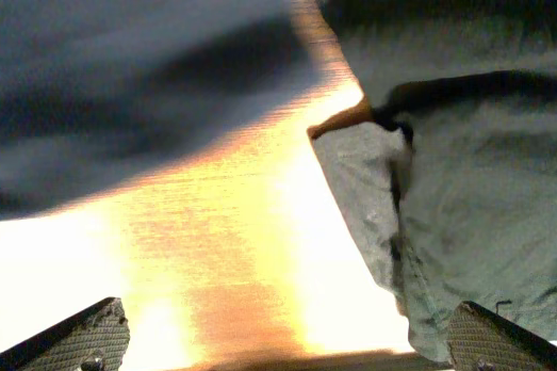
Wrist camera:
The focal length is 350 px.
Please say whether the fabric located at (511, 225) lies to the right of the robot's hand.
Yes
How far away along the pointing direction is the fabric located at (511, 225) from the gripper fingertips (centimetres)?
13.5 cm
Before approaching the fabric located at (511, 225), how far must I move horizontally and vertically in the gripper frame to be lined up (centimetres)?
Right: 15.4 cm; down: 4.9 cm
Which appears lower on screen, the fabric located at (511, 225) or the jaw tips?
The jaw tips
